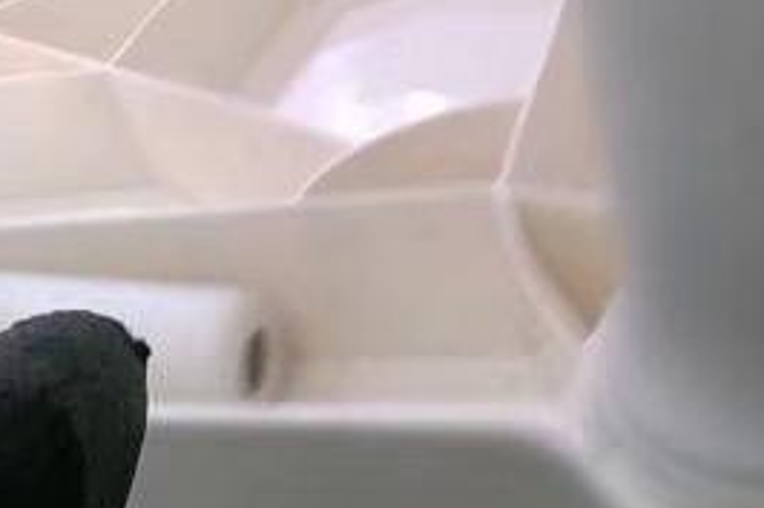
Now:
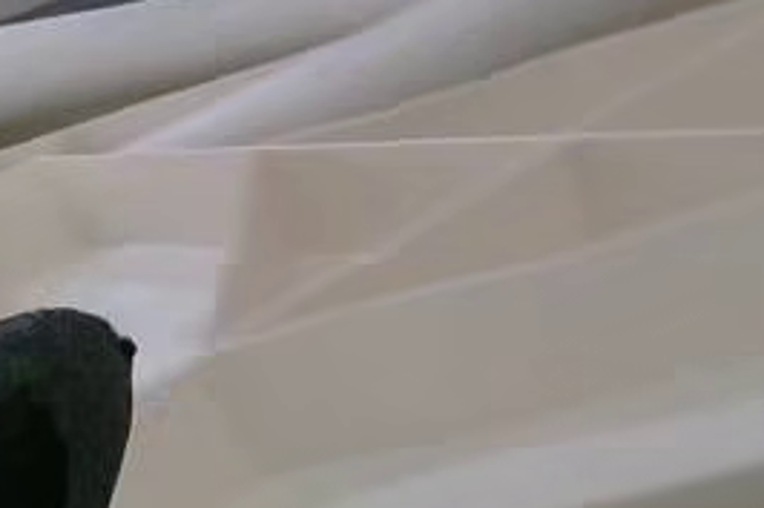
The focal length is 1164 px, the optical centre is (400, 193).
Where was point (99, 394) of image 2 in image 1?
on the gripper
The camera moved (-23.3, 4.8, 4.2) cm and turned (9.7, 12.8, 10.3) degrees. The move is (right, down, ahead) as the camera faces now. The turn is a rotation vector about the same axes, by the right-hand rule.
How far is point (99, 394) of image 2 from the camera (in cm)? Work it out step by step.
Same point in image 1: it moves with the camera, so can't triangulate
Depth ≈ 9.4 cm
